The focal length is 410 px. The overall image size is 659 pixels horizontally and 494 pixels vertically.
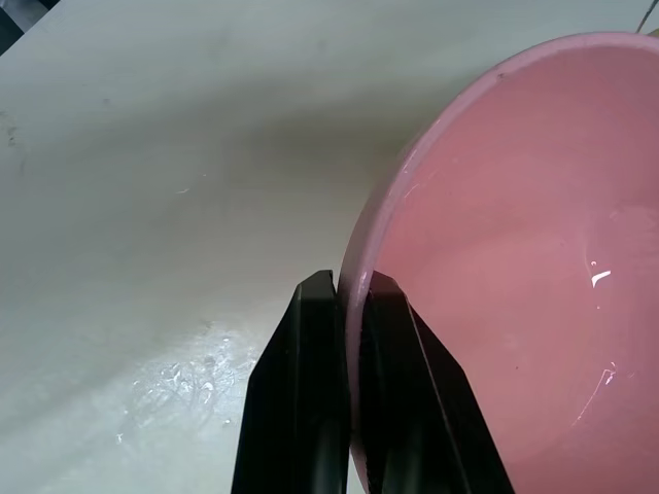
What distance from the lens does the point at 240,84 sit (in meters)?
0.258

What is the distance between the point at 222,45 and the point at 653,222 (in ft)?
0.803

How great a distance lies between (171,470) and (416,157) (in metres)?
0.214

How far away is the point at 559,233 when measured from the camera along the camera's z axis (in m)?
0.142

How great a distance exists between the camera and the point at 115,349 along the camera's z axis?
212mm

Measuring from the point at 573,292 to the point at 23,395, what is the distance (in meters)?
0.248

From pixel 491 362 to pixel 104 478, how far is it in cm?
19.3

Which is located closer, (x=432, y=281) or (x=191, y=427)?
(x=432, y=281)

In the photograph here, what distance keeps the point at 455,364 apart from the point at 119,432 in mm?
202

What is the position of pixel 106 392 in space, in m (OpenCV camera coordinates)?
(-0.112, 0.075, 0.206)

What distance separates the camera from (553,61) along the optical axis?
0.081 m

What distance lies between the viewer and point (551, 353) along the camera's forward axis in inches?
5.73

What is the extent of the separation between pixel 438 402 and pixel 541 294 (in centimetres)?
10.3

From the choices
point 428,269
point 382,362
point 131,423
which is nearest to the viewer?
point 382,362

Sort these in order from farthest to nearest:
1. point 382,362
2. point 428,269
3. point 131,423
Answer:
1. point 131,423
2. point 428,269
3. point 382,362

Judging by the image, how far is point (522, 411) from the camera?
0.463 ft

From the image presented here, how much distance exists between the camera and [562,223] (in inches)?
5.55

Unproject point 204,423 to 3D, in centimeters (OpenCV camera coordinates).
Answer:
(-6.5, 9.6, 21.8)

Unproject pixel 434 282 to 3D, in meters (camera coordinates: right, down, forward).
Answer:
(0.034, 0.011, 0.127)

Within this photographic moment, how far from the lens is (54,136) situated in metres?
0.221

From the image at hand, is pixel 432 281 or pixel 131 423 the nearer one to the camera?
pixel 432 281

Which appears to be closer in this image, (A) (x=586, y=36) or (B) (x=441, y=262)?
(A) (x=586, y=36)

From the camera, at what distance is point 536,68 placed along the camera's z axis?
82 millimetres
